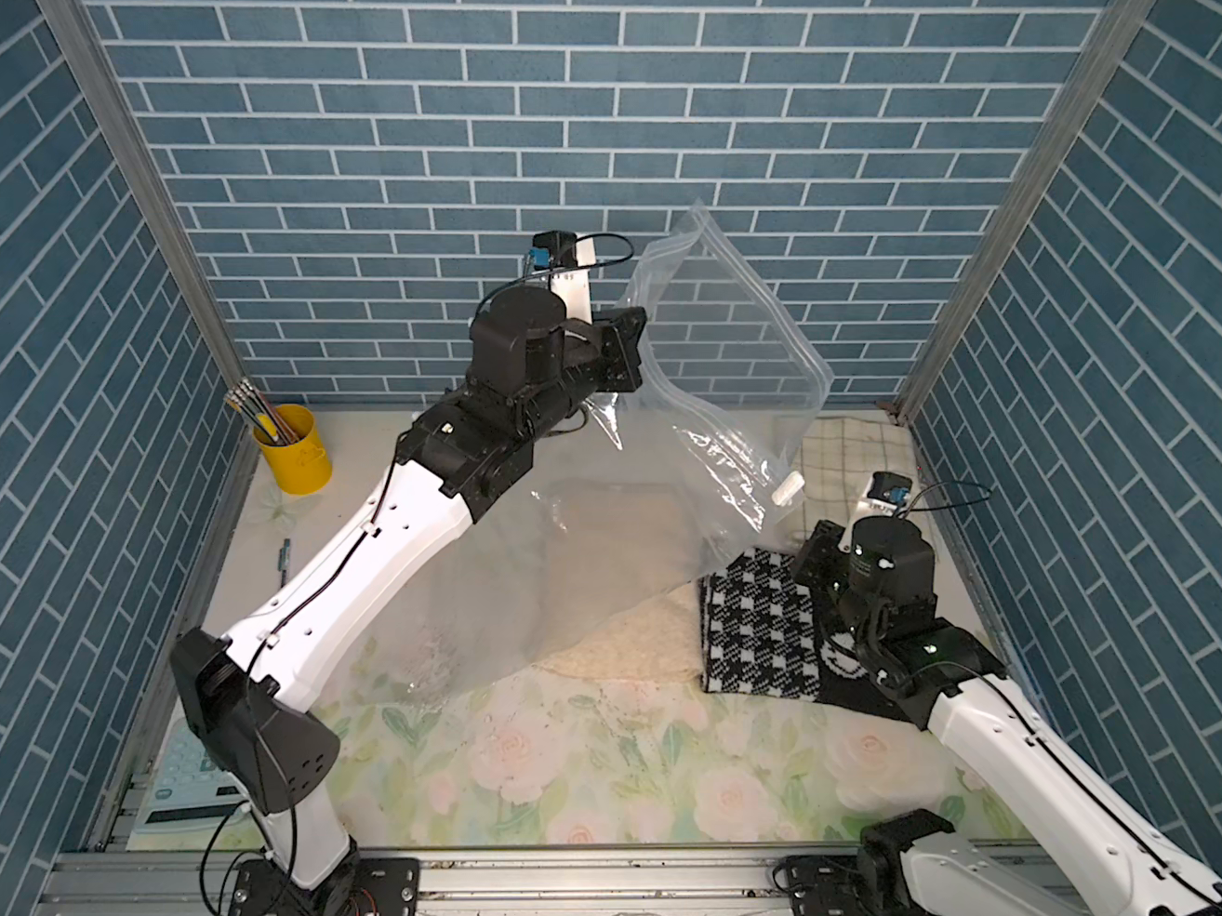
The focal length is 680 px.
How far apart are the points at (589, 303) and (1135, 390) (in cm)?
66.6
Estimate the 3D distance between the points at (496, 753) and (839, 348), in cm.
85.6
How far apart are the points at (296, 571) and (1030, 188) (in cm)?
116.5
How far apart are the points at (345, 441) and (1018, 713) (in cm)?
100.4
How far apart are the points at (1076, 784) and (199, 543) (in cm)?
112.6
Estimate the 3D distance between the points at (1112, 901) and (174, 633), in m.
1.076
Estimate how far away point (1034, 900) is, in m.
0.532
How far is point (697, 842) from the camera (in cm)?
79.3
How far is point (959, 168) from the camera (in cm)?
93.6
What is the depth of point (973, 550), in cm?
109.3
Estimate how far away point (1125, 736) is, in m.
0.797
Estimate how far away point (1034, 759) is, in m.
0.490
